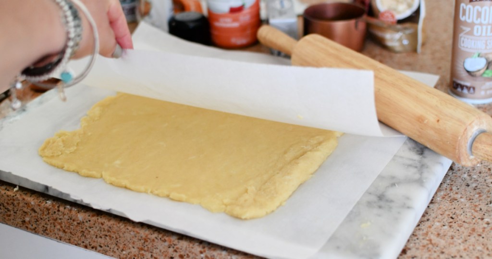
longest extent of the rolled dough at (191, 153): 11.7in
the rolling pin handle at (276, 39) - width: 1.0in
closer one (the rolled dough at (191, 153), the black bottle cap at (190, 27)): The rolled dough
the black bottle cap at (190, 27) measured length: 2.5in
